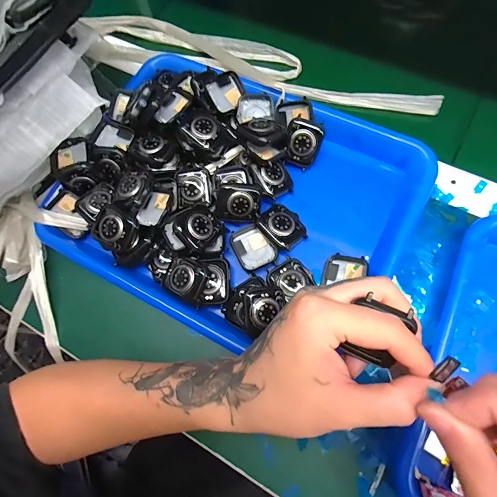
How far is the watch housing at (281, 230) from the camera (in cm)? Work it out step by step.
Endpoints: (267, 209), (297, 243)
Actual size: about 4.4 cm
Apparent size = sqrt((297 - 267)^2 + (243 - 209)^2) = 45 px
Focal length: about 320 px
Distance from the camera = focal length * actual size / apparent size = 320 * 4.4 / 45 = 31.3 cm
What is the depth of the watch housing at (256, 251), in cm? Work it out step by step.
Endpoints: (244, 227), (264, 266)
Actual size: about 4.2 cm
Apparent size = sqrt((264 - 244)^2 + (266 - 227)^2) = 44 px
Distance from the camera = focal length * actual size / apparent size = 320 * 4.2 / 44 = 30.5 cm
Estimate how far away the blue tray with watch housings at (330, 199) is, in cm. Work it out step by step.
Endpoints: (131, 78), (409, 238)
Actual size: about 31.8 cm
Apparent size = sqrt((409 - 131)^2 + (238 - 78)^2) = 321 px
Distance from the camera = focal length * actual size / apparent size = 320 * 31.8 / 321 = 31.7 cm
